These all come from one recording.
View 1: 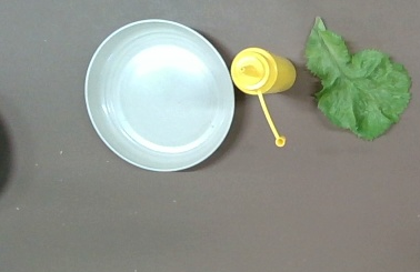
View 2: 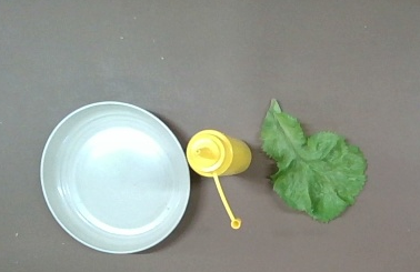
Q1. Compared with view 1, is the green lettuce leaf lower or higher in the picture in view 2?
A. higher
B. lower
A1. B. lower

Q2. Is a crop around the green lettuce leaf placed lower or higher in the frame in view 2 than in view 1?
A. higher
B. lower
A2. B. lower

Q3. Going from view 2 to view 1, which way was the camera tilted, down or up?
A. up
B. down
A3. B. down

